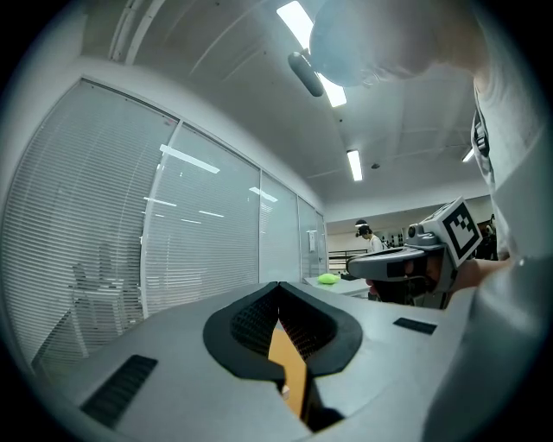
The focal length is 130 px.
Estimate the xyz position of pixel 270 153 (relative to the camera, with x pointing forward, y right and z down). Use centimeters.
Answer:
(226.3, -12.2, -126.4)

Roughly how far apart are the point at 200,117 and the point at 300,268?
281.7 centimetres

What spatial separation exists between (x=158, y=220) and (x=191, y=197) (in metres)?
0.35

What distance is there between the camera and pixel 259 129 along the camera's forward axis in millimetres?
2072

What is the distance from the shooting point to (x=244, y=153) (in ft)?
5.47

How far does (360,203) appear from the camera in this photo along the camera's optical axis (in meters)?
4.12

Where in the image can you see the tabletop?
(289, 367)

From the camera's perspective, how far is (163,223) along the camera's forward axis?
2.683 feet

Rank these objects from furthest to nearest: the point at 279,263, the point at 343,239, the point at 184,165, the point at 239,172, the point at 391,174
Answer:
the point at 343,239 → the point at 391,174 → the point at 279,263 → the point at 239,172 → the point at 184,165

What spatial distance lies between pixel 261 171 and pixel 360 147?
100.60 inches

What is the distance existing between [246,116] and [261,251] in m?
2.20

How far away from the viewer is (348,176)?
3.54 metres

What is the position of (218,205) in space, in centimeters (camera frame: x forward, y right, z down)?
(125.5, -60.4, -16.2)

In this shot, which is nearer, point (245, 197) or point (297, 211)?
point (245, 197)

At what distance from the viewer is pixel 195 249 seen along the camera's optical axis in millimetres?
1003

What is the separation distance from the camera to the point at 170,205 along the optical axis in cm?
87.7

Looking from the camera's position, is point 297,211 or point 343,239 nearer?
point 297,211

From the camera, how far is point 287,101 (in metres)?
1.84
